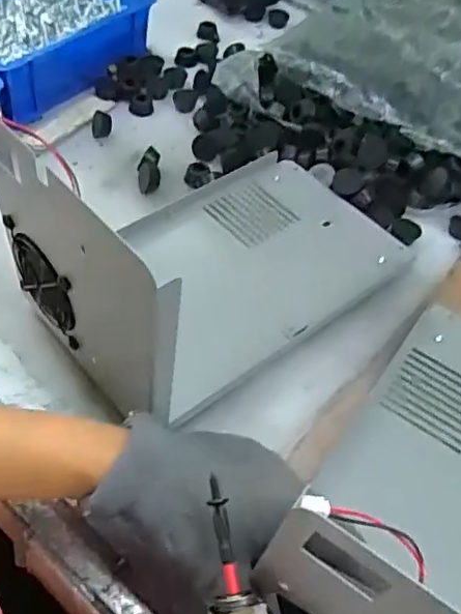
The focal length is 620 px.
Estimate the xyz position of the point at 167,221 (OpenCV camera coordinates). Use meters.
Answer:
(-0.054, -0.069, 0.512)

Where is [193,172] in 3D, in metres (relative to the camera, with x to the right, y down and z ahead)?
(-0.036, -0.120, 0.569)

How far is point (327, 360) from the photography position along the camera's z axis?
45.4 cm

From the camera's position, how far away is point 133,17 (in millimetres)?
641

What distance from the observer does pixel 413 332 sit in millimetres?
464

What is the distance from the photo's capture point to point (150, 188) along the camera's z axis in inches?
22.03

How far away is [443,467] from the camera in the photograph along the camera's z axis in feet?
1.35

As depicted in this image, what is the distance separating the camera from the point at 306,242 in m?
0.52

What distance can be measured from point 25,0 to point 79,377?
1.468 feet

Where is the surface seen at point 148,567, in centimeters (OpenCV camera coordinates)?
(-4.7, 15.0, 34.4)

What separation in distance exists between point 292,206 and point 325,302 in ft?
0.34

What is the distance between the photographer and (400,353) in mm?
454

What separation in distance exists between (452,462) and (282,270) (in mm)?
184

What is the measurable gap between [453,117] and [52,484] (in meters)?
0.47

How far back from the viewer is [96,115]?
59.9 cm

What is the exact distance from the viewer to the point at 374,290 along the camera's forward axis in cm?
49.1
